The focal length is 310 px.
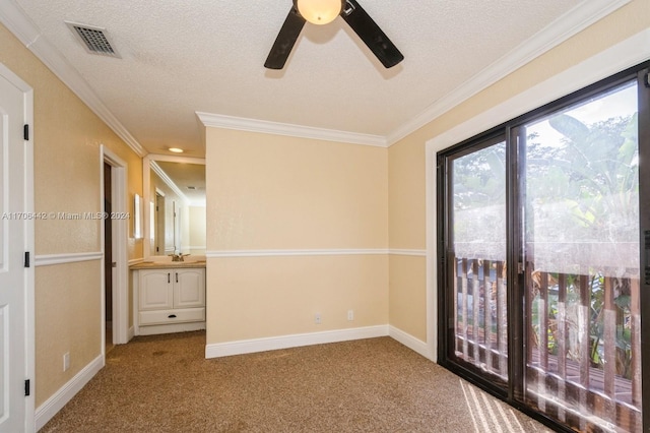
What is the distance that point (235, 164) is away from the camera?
132 inches

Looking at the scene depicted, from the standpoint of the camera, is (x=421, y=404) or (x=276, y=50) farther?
(x=421, y=404)

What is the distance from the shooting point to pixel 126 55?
2.15 m

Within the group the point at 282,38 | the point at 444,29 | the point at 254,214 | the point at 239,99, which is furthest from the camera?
the point at 254,214

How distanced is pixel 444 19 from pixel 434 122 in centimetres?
133

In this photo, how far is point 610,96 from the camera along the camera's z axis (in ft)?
5.64

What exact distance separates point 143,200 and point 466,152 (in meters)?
4.13

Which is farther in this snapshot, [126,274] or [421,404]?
[126,274]

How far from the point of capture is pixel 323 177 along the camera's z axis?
3.69 meters

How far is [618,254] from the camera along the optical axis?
5.53 feet

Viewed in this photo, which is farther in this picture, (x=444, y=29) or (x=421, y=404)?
(x=421, y=404)

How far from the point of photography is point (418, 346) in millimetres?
3234

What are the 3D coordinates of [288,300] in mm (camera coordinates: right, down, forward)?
(-403, 936, 3488)

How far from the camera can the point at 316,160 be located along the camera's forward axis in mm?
3668

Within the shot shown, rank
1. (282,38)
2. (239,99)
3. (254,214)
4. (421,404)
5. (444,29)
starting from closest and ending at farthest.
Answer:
(282,38) → (444,29) → (421,404) → (239,99) → (254,214)

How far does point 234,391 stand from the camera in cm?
245

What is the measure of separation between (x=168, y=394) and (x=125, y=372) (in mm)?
731

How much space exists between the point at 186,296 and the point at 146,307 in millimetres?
473

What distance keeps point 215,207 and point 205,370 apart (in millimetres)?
1550

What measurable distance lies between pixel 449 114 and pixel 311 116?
4.43ft

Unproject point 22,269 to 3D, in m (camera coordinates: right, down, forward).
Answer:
(-1.81, 0.32, 1.87)

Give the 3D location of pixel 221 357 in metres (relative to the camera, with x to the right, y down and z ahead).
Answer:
(-1.04, 1.42, 3.16)

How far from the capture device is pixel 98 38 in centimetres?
196
